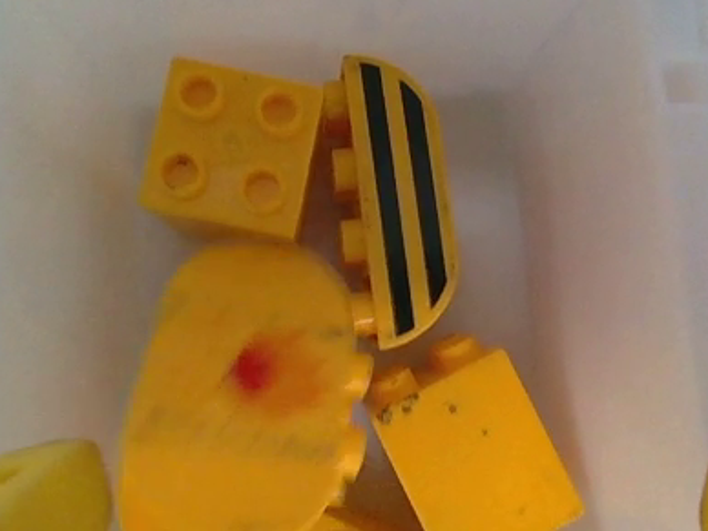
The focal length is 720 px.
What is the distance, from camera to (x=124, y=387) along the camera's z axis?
16.3 centimetres

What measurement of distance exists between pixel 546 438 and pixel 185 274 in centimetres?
8.1

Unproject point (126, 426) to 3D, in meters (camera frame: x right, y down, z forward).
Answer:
(-0.043, 0.030, 0.141)

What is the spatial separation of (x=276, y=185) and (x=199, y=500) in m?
0.062

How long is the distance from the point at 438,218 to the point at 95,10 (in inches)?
3.01

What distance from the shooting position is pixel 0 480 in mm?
84

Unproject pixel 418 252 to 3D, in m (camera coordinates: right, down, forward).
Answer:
(0.014, -0.003, 0.150)

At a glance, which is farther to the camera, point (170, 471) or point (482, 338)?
point (482, 338)

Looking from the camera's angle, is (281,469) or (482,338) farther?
(482,338)

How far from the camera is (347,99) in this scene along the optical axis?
153mm

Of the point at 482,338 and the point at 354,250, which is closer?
the point at 354,250

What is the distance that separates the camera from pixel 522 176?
179mm

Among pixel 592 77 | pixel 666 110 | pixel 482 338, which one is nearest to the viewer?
pixel 666 110

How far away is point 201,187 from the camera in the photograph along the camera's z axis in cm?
14.2

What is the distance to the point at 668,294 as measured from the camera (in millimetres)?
110

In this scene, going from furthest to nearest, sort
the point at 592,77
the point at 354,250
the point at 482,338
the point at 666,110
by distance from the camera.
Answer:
the point at 482,338
the point at 354,250
the point at 592,77
the point at 666,110

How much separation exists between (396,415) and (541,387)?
4.6 centimetres

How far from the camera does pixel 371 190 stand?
0.152 meters

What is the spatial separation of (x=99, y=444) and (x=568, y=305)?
10.0 cm

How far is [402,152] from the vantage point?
15.2 centimetres

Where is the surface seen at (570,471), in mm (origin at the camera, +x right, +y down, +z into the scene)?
(48, 46, 160)

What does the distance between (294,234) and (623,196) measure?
0.209 ft

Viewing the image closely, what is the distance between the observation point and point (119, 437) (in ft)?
0.505
